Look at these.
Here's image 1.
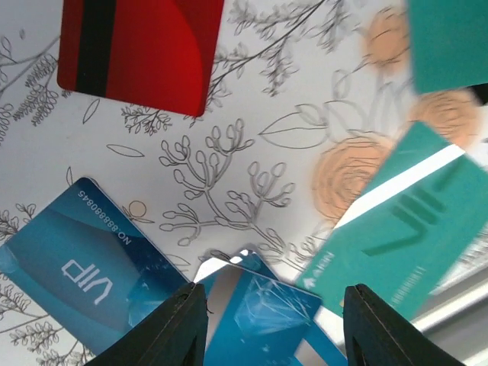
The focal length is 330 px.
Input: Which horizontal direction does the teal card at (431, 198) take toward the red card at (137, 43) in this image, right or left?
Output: Left
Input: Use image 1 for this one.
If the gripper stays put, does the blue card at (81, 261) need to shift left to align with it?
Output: Nope
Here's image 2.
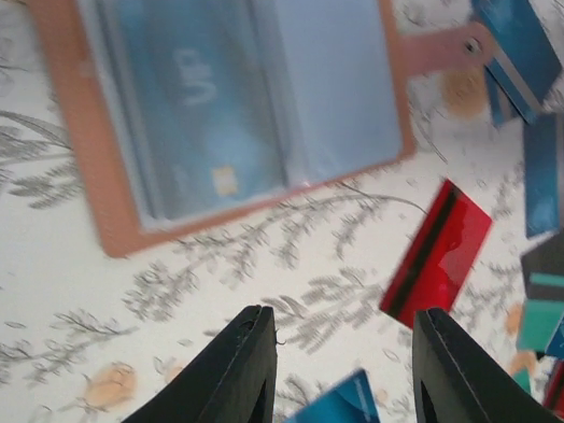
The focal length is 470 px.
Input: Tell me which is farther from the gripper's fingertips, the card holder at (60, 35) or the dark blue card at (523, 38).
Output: The dark blue card
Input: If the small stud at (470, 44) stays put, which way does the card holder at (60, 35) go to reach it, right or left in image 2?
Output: Right
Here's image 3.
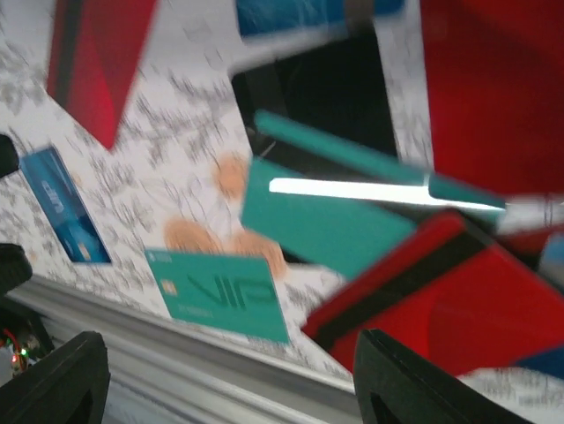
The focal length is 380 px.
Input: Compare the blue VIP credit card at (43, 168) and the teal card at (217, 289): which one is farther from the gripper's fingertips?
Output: The blue VIP credit card
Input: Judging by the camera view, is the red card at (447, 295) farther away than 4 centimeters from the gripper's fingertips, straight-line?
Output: Yep
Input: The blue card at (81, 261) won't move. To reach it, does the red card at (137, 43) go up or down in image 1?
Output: Down
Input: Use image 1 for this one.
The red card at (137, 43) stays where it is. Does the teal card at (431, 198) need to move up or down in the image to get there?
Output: Up
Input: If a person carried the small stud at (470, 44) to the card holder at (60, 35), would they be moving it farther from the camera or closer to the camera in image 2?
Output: Closer
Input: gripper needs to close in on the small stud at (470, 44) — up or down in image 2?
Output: Up
